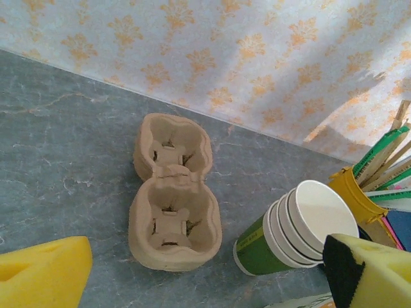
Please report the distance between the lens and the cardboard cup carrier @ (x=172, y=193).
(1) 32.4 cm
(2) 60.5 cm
(1)
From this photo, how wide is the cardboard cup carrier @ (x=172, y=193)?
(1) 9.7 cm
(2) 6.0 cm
(1)
